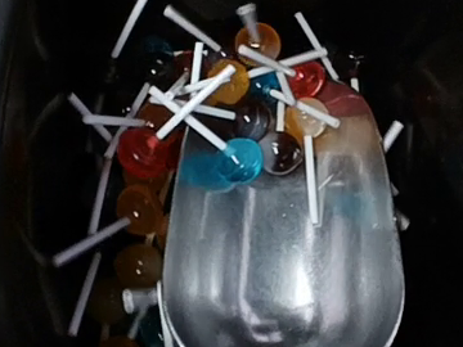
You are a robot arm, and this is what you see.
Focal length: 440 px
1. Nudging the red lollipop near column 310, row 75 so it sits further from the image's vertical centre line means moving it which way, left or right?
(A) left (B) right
B
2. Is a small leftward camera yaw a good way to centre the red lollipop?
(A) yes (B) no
B
